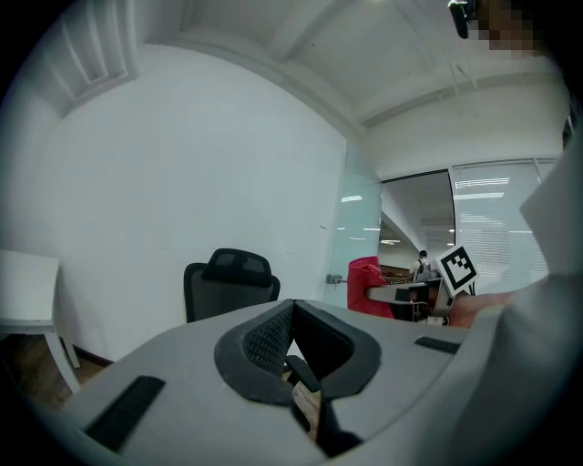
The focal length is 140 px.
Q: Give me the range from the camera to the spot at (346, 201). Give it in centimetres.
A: Somewhere near 131.7 centimetres.
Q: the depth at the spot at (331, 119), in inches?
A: 55.5 inches, roughly.
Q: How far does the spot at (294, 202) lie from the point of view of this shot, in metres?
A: 1.014 metres.
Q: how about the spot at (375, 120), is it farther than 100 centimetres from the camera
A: Yes.
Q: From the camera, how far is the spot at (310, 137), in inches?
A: I'd say 44.0 inches.
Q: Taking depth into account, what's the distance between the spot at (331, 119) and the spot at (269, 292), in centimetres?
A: ~199.4 centimetres
